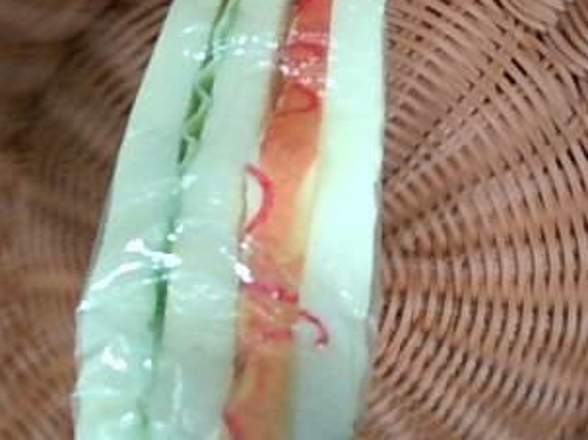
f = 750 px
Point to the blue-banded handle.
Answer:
Blue-banded handle not visible
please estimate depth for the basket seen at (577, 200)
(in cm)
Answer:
About 23 centimetres
